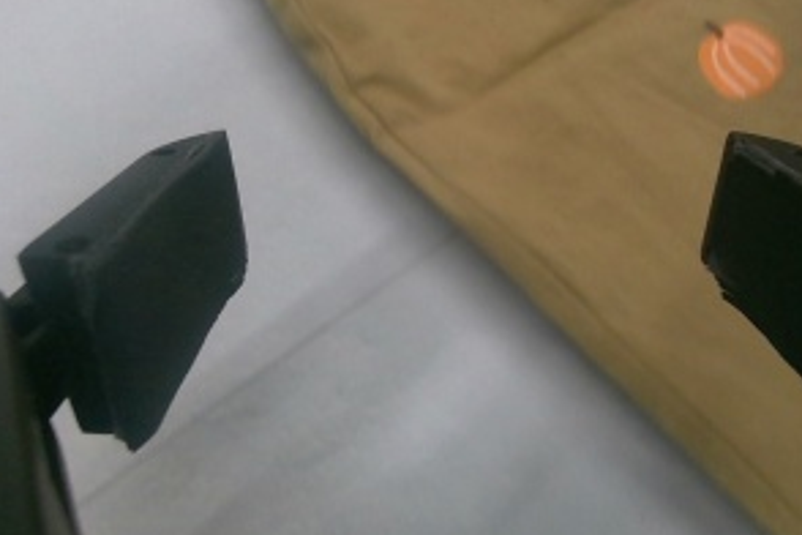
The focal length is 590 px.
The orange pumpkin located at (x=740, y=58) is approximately 0.026 metres in width.
